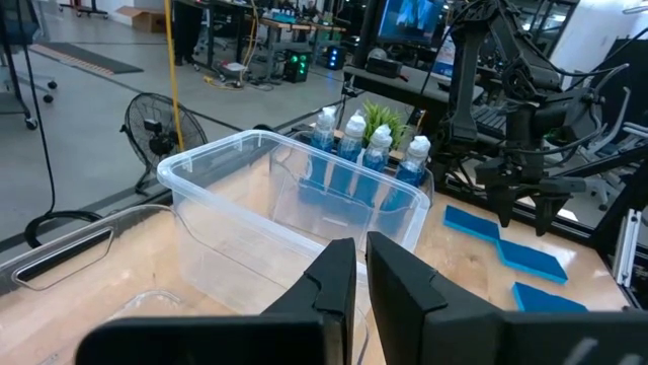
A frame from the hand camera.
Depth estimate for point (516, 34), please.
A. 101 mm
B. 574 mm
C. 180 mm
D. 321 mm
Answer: B. 574 mm
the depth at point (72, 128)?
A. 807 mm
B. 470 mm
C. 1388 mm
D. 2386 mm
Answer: D. 2386 mm
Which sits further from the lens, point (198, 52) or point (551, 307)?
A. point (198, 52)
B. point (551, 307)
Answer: A. point (198, 52)
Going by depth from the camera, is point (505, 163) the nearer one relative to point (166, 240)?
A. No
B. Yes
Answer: A. No
